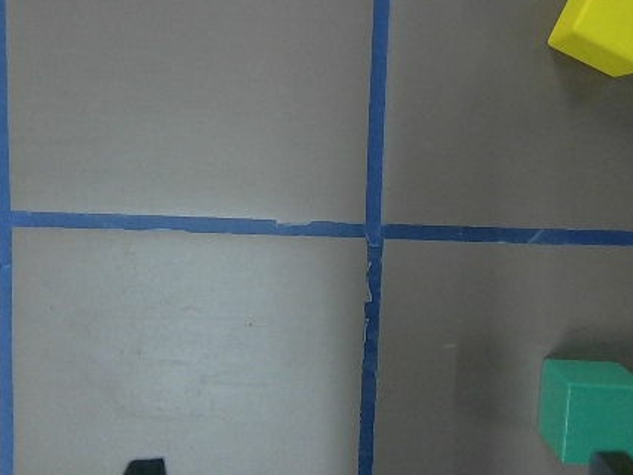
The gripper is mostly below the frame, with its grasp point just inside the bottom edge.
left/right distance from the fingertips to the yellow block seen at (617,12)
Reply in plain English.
It's 14.9 centimetres to the right.
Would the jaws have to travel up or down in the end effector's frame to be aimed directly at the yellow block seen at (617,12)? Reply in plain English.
For pointing at the yellow block seen at (617,12), the required vertical shift in the tool frame is up.
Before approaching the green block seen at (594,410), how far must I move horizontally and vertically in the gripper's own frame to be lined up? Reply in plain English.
To center the green block seen at (594,410) on the tool axis, the gripper moves 14.6 centimetres to the right and 7.9 centimetres down.
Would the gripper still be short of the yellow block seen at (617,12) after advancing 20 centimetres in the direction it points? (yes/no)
yes
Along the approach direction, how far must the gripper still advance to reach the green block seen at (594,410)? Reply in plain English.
Roughly 23.7 centimetres.
